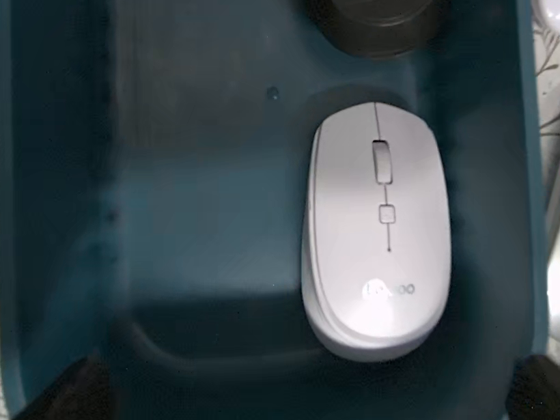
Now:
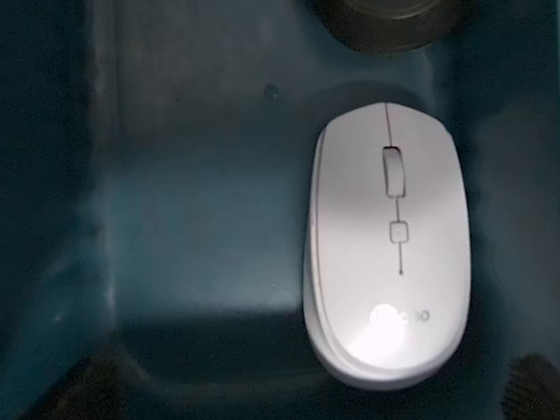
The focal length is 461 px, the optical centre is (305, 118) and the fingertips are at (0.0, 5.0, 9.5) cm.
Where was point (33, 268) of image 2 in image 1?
[63, 249]
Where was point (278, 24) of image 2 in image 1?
[279, 34]
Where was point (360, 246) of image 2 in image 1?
[353, 227]
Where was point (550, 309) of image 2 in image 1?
[519, 284]
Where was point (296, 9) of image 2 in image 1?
[295, 20]
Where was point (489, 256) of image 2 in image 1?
[467, 237]
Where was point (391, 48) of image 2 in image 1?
[380, 53]
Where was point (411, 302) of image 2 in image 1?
[398, 276]
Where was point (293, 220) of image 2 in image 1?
[292, 207]
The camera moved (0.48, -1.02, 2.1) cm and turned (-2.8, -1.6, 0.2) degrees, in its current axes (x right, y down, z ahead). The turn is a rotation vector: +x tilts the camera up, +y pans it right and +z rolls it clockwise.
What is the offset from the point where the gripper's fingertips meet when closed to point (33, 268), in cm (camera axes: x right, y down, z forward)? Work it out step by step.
Match in image 1: (63, 249)
Lens distortion: small
With the camera's turn undone = (63, 249) rotated by (2.8, 1.6, -0.2) degrees = (82, 224)
Disparity in x = 82 − 33 = 49 px
Pixels from centre = 82 − 305 = -223 px
Depth = (focal length × move right − pixels from centre × move ahead) / disparity = (461 × 0.48 − (-223) × 2.1) / 49 = (221.28 − (-468.3)) / 49 = 689.58 / 49 = 14.1 cm
Right of the camera ≈ -8.3 cm
Down from the camera ≈ 4.3 cm
From the fingertips = (right, down, depth) − fingertips = (-8.3, 4.3, 14.1) − (0.0, 5.0, 9.5) = (-8.3, -0.7, 4.6) cm
Is that point where the fingertips would close? no
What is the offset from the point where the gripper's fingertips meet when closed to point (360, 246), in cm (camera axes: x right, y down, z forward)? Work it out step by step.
Match in image 1: (353, 227)
Lens distortion: small
With the camera's turn undone = (353, 227) rotated by (2.8, 1.6, -0.2) degrees = (366, 204)
Disparity in y = 204 − 246 = -42 px
Pixels from centre = 204 − 118 = 86 px
Depth = (focal length × move down − pixels from centre × move ahead) / disparity = (461 × (-1.02) − 86 × 2.1) / (-42) = (-470.22 − 180.6) / (-42) = -650.82 / (-42) = 15.5 cm
Right of the camera ≈ 1.9 cm
Down from the camera ≈ 4.0 cm
From the fingertips = (right, down, depth) − fingertips = (1.9, 4.0, 15.5) − (0.0, 5.0, 9.5) = (1.9, -1.0, 6.0) cm
Is that point where the fingertips would close? no
